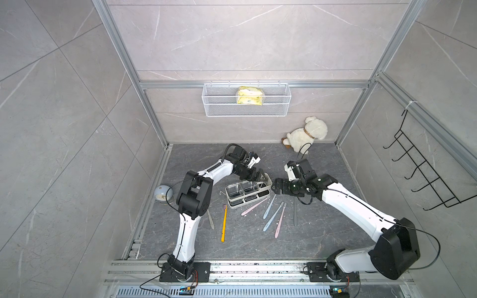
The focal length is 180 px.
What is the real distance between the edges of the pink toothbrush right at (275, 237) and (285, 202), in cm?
17.8
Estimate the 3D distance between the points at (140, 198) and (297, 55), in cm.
109.0
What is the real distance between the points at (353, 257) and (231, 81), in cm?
89.2
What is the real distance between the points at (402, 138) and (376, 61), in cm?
39.3
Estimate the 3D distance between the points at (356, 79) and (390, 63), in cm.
14.1
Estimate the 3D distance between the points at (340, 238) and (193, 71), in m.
1.067
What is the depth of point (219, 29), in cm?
76.4
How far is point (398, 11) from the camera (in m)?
0.720
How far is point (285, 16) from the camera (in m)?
0.726
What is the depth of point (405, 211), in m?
0.773
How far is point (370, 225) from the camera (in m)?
0.452
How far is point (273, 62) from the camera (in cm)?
86.3
